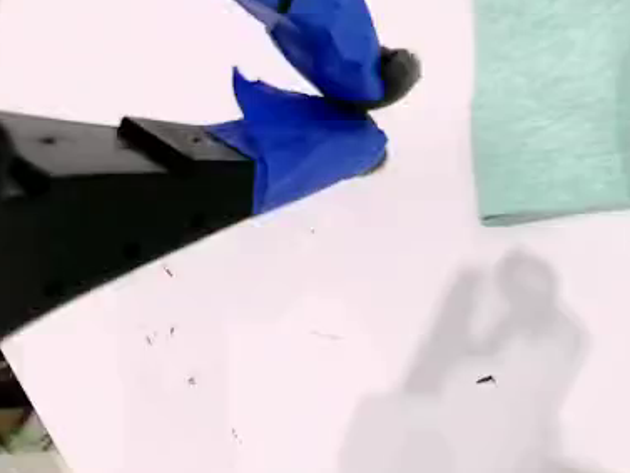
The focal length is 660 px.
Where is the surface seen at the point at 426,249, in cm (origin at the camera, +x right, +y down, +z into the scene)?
(3.0, 0.4, 17.6)

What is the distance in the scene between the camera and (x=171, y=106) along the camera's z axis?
0.239 meters

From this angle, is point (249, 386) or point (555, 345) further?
point (249, 386)

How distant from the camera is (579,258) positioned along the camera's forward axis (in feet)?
0.495

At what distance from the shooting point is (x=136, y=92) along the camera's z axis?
0.829 feet

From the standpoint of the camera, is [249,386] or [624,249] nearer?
[624,249]

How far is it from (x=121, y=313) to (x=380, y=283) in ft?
0.363

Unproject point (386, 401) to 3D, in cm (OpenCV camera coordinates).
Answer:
(2.0, 4.5, 18.1)

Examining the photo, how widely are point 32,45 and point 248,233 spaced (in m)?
0.164

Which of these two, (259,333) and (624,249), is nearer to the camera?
(624,249)

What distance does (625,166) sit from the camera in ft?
0.457

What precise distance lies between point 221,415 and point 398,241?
0.083m

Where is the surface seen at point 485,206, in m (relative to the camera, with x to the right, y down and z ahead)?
(0.043, -0.007, 0.162)

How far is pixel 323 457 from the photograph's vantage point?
19.3cm

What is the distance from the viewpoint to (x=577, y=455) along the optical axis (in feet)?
0.492

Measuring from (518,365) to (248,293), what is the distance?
9.0cm

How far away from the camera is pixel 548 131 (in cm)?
15.3

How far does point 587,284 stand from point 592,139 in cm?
3.4

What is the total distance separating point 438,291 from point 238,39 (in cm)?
10.9

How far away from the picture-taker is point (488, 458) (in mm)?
163

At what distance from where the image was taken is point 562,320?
153 mm
